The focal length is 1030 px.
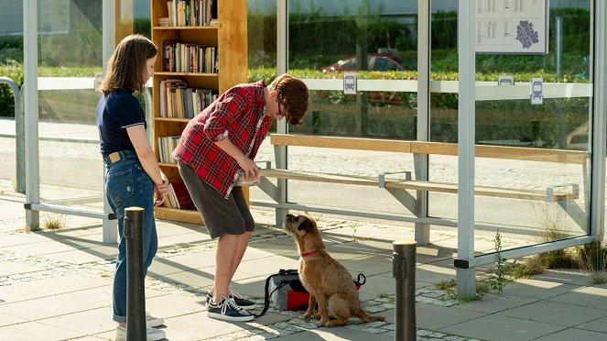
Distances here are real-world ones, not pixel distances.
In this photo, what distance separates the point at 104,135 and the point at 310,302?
182 cm

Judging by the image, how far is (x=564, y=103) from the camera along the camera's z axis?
28.8 feet

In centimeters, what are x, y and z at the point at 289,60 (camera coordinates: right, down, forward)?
(-16, -125, 1169)

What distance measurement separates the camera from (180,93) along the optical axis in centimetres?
1156

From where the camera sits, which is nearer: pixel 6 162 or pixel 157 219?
pixel 157 219

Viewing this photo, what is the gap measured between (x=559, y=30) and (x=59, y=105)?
5.22m

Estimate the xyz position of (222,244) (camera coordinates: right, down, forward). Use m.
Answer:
(-0.55, 0.50, 7.05)

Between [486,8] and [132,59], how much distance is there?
2.87m

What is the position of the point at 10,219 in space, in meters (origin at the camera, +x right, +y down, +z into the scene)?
(-3.36, 0.56, 11.84)

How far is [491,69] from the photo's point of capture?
27.3ft

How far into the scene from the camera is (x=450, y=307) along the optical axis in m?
7.42

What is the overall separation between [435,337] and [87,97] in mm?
5416

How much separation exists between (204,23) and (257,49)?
84 cm

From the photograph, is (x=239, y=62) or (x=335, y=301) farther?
(x=239, y=62)

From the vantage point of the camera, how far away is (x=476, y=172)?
27.3 ft

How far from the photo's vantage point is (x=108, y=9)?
32.4 feet

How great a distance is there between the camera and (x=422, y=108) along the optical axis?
10.4 metres

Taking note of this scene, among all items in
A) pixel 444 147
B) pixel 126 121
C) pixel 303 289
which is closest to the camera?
pixel 126 121

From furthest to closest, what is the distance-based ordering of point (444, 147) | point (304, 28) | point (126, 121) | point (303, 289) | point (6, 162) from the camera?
point (6, 162) > point (304, 28) > point (444, 147) > point (303, 289) > point (126, 121)

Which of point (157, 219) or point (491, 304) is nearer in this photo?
point (491, 304)

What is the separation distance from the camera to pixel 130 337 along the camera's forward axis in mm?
5762

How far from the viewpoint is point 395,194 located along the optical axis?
10.0m

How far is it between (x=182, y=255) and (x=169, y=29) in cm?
329
